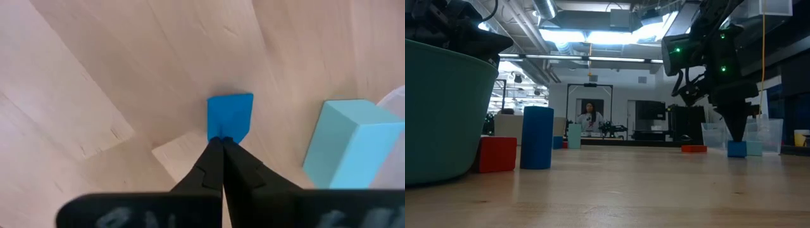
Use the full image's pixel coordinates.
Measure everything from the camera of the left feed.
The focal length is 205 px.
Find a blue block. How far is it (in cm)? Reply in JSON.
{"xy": [230, 115], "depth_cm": 12.0}
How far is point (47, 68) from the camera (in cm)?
10.9
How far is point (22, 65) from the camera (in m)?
0.107
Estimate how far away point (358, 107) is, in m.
0.129
